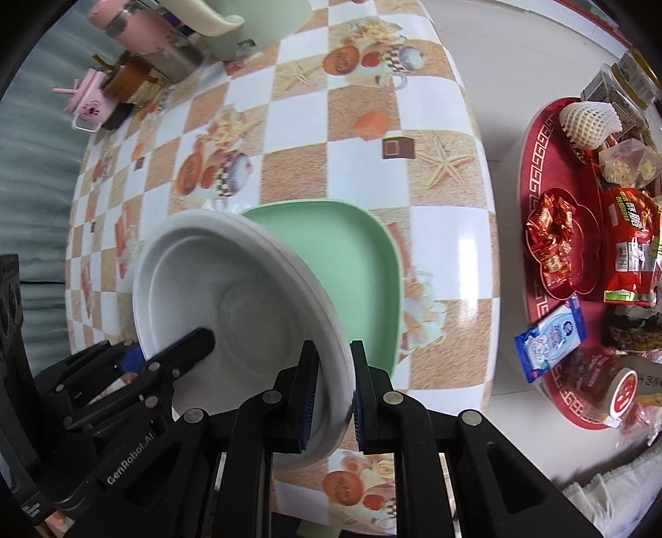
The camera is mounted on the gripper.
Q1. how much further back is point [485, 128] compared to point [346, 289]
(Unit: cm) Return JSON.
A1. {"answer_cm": 44.1}

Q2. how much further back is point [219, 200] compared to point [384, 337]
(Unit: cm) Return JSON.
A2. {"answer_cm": 5.0}

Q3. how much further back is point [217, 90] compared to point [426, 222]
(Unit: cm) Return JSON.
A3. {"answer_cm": 6.0}

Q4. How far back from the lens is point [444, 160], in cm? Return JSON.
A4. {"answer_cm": 16.3}

